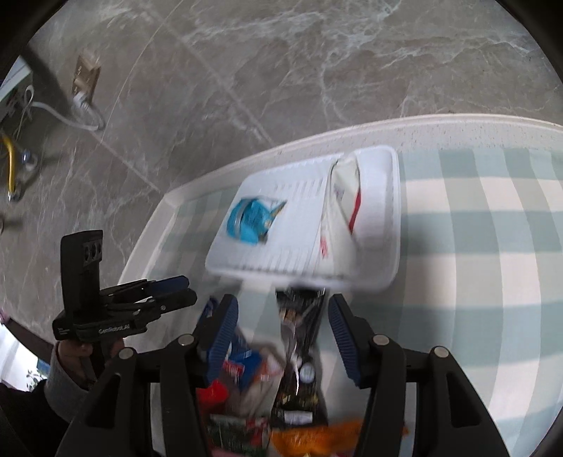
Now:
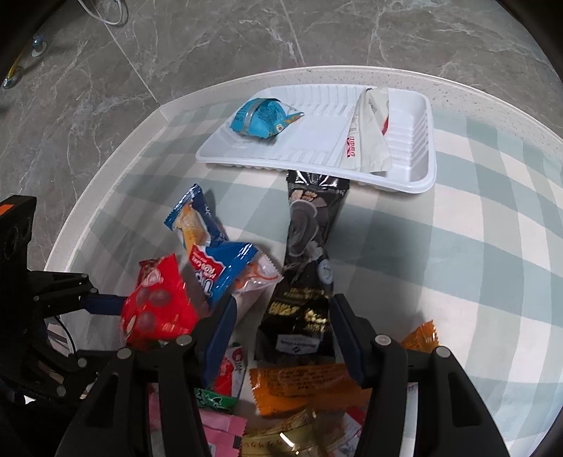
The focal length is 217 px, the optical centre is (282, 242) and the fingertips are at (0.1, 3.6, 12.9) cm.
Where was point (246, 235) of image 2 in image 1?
[257, 336]
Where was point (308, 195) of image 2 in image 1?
[289, 314]
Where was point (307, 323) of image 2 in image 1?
[300, 405]
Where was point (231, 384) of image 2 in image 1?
[261, 440]
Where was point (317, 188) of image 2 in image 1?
[296, 304]
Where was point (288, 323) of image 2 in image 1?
[289, 405]
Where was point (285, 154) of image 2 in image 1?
[275, 255]
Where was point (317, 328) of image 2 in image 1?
[308, 407]
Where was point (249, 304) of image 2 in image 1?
[265, 390]
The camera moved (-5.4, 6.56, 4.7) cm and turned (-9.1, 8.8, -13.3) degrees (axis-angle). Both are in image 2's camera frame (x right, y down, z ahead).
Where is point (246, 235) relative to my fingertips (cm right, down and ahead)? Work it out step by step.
Match in image 1: (257, 336)
Lens distortion: too large to triangulate
Depth ≈ 19.6 cm
Right of the camera = (x - centre x) × depth / focal length = (246 - 282) × 19.6 / 217 = -3.3 cm
Down from the camera = (y - centre y) × depth / focal length = (235 - 242) × 19.6 / 217 = -0.6 cm
From the fingertips = (right, down, depth) - fingertips = (-3.3, -0.6, 19.6) - (0.1, 3.6, 12.9) = (-3.4, -4.2, 6.7) cm
Between the fingers? no
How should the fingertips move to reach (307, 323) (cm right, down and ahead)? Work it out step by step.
Match in image 1: (300, 405)
Lens distortion: too large to triangulate
Depth ≈ 12.3 cm
Right of the camera ≈ 1.5 cm
Down from the camera ≈ 4.9 cm
From the fingertips = (right, down, depth) - fingertips = (1.5, 4.9, 12.3) - (0.1, 3.6, 12.9) = (1.4, 1.3, -0.6) cm
Between the fingers? maybe
